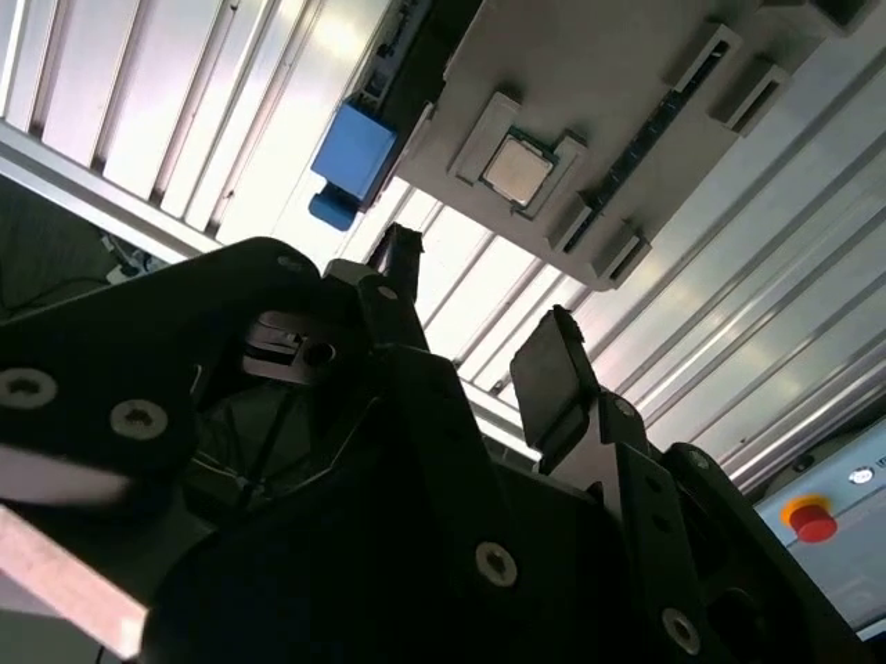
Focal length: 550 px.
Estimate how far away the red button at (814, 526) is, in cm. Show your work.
Physical size ≈ 2.8 cm
Opposite edges: (805, 506), (822, 541)
Apparent size = √((822 − 805)² + (541 − 506)²) = 39 px
Distance = focal length × physical size / apparent size = 550 × 2.8 / 39 = 39.5 cm
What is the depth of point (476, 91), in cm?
31.4
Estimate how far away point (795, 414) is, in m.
0.43
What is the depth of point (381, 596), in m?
0.06
